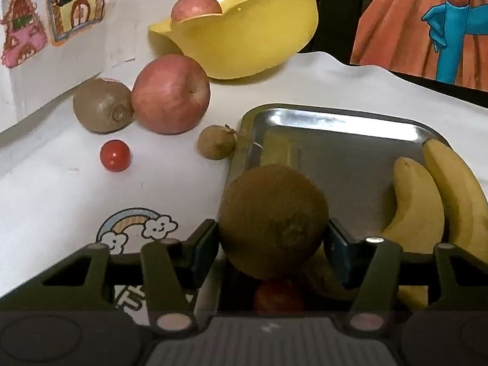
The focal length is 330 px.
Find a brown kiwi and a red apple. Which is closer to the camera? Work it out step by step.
Brown kiwi: pixel (275, 221), depth ≈ 13.2 cm
Red apple: pixel (170, 94), depth ≈ 25.6 cm
Depths: 13.2 < 25.6
Closer to the camera: brown kiwi
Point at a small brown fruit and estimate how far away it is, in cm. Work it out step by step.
Pixel: (216, 141)
Edges: (197, 142), (236, 142)
Size in the image = 236 - 197 = 39 px
Physical size ≈ 3.2 cm
Depth = focal length · physical size / size in the image = 330 · 3.2 / 39 = 27.1 cm
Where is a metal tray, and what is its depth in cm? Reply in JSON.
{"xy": [339, 127], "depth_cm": 32.4}
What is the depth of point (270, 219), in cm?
13.3
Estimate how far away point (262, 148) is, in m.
0.28
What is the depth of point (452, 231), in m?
0.19
